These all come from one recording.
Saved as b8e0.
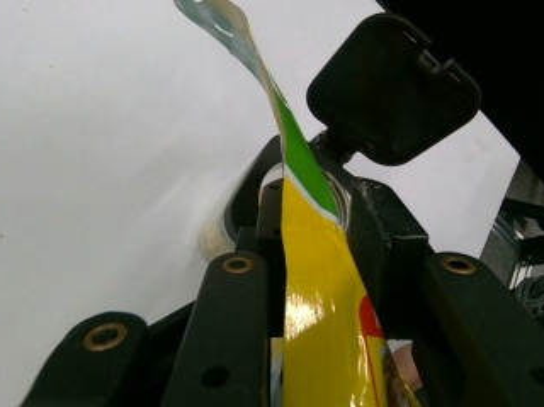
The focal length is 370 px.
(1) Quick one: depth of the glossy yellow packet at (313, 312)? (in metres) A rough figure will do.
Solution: 0.07 metres
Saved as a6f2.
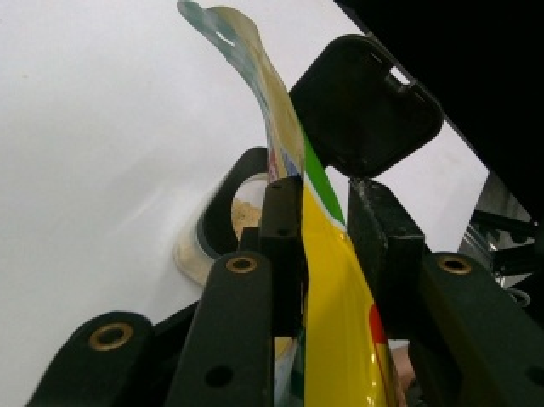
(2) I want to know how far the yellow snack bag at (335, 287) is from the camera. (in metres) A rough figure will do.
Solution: 0.08 metres
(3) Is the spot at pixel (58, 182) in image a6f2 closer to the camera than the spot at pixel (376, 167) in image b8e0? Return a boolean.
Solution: True
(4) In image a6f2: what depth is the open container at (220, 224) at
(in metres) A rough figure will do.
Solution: 0.20 metres
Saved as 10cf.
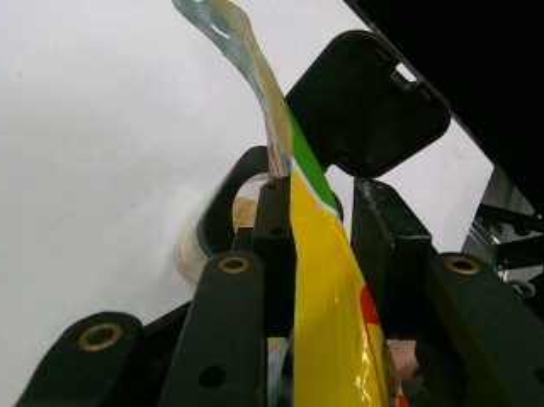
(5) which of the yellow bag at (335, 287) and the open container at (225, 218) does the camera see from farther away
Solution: The open container
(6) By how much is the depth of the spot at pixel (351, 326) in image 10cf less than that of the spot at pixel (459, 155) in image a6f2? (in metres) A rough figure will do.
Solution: 0.37 metres
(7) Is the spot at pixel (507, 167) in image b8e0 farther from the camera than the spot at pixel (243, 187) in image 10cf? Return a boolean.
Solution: True
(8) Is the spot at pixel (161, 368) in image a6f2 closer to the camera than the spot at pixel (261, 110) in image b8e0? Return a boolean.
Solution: True
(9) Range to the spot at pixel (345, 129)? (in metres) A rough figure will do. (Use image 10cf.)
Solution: 0.20 metres
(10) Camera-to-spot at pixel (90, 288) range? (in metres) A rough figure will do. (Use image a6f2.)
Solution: 0.23 metres
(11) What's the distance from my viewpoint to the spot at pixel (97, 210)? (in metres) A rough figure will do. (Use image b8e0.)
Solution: 0.24 metres
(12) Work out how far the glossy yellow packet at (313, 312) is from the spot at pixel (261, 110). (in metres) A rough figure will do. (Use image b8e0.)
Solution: 0.26 metres
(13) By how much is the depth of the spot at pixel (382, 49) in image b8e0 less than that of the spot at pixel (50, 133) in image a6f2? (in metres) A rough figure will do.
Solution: 0.08 metres
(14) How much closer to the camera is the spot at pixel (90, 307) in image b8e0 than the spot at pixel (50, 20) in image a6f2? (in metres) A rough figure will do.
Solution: 0.05 metres
